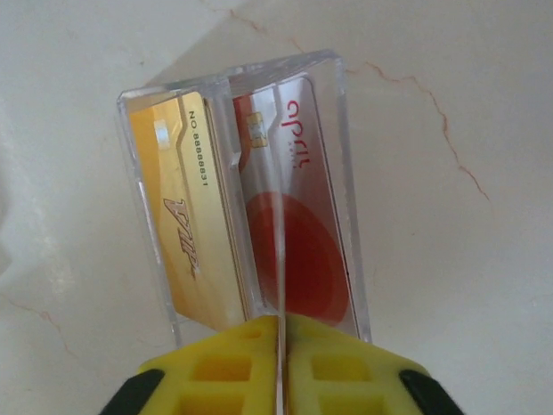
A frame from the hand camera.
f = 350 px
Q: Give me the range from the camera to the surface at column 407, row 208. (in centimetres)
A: Around 16.9 centimetres.
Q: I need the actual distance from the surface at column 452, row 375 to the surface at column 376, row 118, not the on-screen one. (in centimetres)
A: Around 14.6 centimetres.
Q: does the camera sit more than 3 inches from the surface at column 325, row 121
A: Yes.
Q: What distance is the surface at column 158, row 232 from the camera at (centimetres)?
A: Around 14.6 centimetres.
